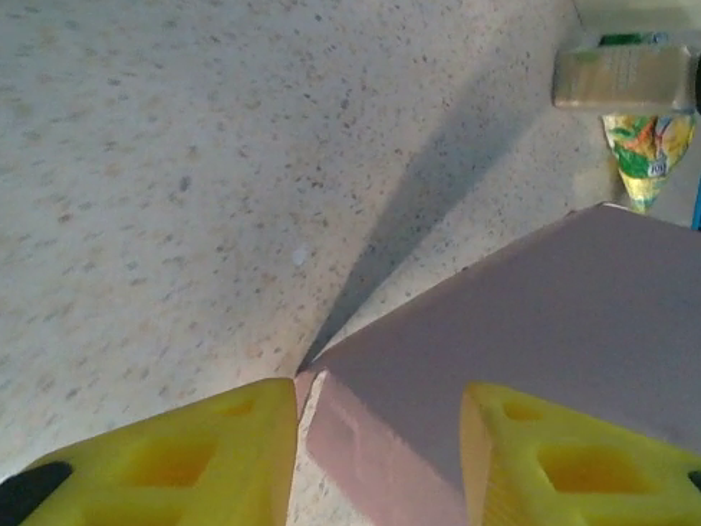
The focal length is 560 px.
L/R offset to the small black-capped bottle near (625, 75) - 15.9 cm to the right.
